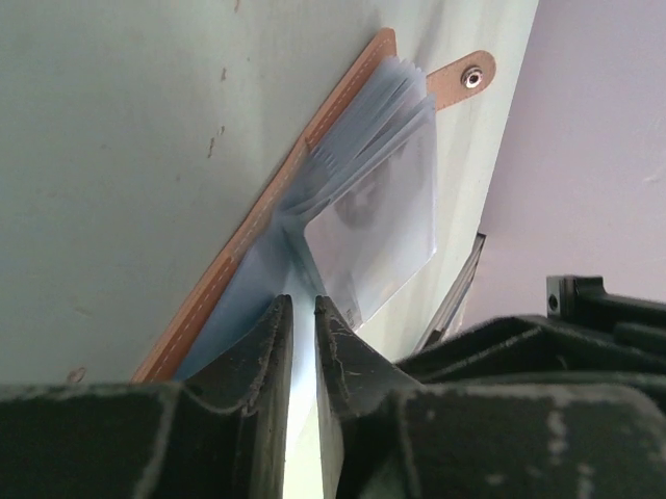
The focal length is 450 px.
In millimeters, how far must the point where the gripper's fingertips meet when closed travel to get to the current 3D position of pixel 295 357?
26

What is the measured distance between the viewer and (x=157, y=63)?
8.2cm

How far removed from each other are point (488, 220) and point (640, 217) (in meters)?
0.178

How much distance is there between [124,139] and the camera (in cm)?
8.0

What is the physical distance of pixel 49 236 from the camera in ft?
0.239

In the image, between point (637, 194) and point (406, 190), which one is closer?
point (406, 190)

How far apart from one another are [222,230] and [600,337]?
115mm

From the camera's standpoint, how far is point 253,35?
0.102 metres

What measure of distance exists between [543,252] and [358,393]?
25.18 inches

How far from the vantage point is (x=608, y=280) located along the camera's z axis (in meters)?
0.616

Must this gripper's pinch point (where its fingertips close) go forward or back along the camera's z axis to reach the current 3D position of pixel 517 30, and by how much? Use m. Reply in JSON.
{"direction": "forward", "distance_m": 0.249}

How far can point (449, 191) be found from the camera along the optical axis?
355 mm

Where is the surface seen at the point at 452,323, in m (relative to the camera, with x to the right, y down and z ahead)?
(0.153, 0.097, 0.590)

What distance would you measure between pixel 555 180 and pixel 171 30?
0.599 meters

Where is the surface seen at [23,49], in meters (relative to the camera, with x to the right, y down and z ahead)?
(-0.044, -0.029, 0.061)

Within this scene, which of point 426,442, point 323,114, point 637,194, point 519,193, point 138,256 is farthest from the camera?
point 519,193

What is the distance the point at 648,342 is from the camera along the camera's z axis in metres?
0.120

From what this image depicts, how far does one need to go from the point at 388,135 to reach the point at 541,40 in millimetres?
484

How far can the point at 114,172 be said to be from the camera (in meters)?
0.081

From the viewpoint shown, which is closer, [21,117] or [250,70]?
[21,117]

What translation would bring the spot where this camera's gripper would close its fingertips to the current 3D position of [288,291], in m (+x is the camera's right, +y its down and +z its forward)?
(-0.004, -0.004, 0.000)

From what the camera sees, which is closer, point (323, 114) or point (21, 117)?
point (21, 117)

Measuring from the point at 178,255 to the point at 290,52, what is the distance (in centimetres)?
6.1

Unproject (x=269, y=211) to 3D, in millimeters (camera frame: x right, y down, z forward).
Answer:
(-19, -11, 128)

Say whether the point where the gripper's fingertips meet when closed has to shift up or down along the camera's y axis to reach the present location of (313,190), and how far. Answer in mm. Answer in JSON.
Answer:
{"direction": "up", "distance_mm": 36}

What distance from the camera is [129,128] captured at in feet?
0.264

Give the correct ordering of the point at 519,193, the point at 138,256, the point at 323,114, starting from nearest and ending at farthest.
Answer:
the point at 138,256 < the point at 323,114 < the point at 519,193
